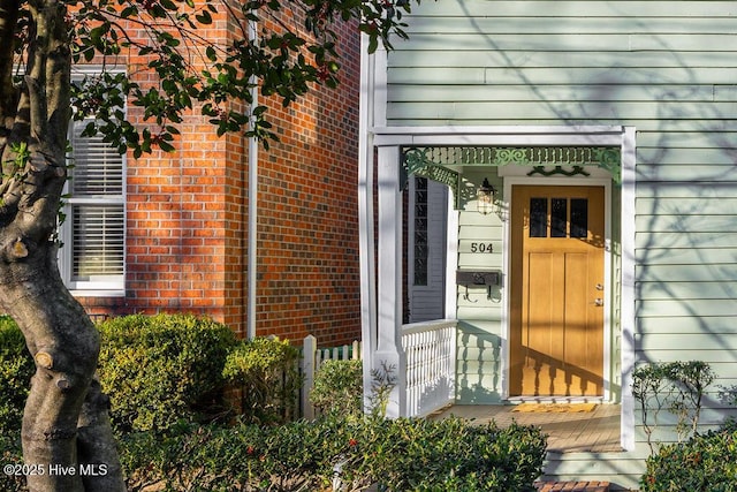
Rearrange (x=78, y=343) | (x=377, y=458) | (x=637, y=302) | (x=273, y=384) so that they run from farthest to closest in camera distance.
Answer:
(x=273, y=384) > (x=637, y=302) > (x=377, y=458) > (x=78, y=343)

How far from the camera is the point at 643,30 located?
938 centimetres

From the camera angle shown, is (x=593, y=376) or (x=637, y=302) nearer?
(x=637, y=302)

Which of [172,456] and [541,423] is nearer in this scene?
[172,456]

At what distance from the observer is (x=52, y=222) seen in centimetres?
489

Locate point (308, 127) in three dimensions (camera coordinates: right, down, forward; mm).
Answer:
(-669, -1312, 13000)

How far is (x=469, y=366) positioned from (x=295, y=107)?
335 cm

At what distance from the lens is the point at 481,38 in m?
9.45

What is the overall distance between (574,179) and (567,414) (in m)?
2.57

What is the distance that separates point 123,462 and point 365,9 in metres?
2.69

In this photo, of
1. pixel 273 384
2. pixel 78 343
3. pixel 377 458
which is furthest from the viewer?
pixel 273 384

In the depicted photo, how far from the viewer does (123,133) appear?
657 cm

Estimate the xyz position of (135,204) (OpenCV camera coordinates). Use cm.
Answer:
(-221, -39, 1113)

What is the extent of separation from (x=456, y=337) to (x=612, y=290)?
5.66 ft

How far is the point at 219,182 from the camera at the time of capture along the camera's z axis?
11.0m

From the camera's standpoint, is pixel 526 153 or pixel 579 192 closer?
pixel 526 153

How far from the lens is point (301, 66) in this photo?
643 cm

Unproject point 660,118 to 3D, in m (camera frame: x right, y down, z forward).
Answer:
(2.33, -1.02, 9.38)

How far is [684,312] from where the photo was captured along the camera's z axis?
9.35 metres

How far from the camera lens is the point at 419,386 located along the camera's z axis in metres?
11.0

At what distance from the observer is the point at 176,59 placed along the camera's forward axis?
23.0ft

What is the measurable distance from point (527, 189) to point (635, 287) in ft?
11.3

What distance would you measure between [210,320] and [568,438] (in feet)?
11.1
